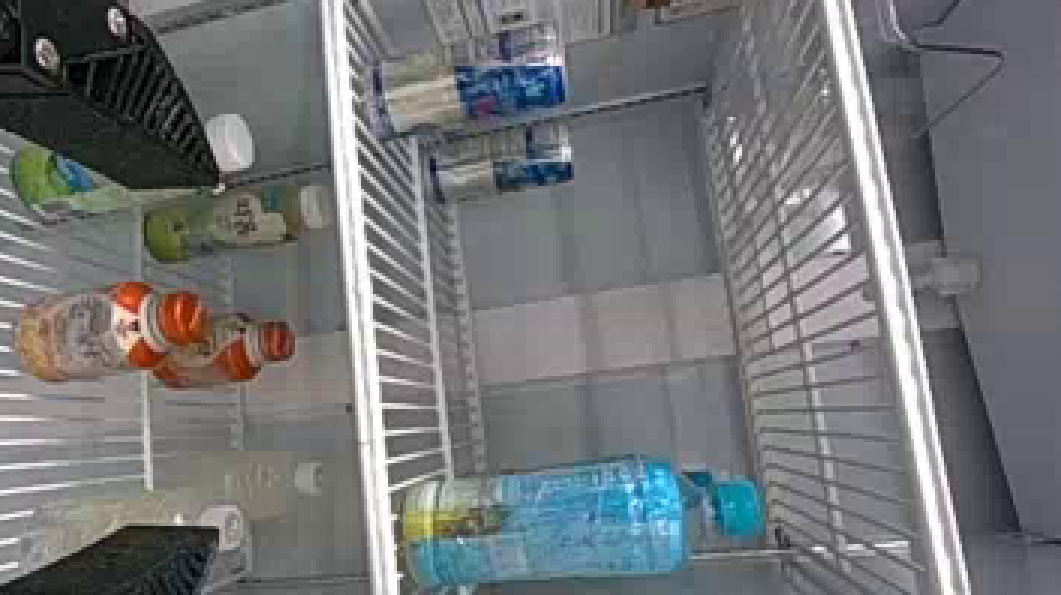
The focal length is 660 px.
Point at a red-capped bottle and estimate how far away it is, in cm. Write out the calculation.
Pixel: (247, 347)
Endpoints: (218, 320), (228, 382)
Apparent size = √((228 − 218)² + (382 − 320)²) = 63 px
Real size ≈ 5.8 cm
Depth = focal length × real size ÷ apparent size = 660 × 5.8 ÷ 63 = 60.8 cm
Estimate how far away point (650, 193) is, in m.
0.701
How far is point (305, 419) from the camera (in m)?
0.748
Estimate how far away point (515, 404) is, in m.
0.712
